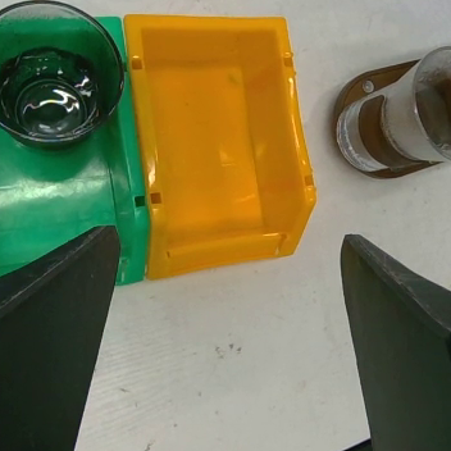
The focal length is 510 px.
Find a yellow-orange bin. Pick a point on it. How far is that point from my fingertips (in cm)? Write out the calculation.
Where the fingertips would meet: at (227, 241), depth ≈ 14.9 cm
Yellow-orange bin: at (226, 164), depth ≈ 42.2 cm
Ahead = object depth − fingertip depth = 42.2 − 14.9 = 27.3 cm
Right of the fingertips ≈ -1.0 cm
Down from the fingertips ≈ -3.3 cm
Total distance = √(ahead² + right² + down²) = √(27.3² + (-1.0)² + (-3.3)²) = 27.5 cm
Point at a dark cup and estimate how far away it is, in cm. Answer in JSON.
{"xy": [46, 69], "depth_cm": 33.2}
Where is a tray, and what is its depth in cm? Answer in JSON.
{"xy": [12, 200], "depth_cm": 36.5}
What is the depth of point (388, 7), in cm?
50.4
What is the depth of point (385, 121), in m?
0.369
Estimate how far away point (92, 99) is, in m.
0.342
